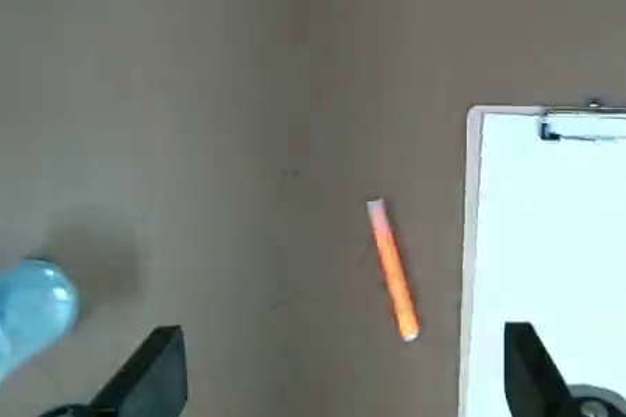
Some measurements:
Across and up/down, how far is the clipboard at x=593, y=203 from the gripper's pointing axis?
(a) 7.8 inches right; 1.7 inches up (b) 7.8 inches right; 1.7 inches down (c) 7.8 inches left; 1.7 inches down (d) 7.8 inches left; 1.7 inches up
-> (b)
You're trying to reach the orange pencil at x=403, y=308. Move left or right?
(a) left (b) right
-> (b)
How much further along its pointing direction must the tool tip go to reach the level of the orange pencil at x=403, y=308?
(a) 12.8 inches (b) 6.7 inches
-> (a)
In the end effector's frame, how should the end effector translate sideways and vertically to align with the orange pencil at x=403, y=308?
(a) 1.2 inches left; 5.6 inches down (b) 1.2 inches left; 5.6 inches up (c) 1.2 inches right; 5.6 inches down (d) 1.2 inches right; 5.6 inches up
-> (c)
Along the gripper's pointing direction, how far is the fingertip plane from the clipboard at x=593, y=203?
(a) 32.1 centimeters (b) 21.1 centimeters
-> (a)
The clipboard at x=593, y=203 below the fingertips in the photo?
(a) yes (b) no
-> (b)
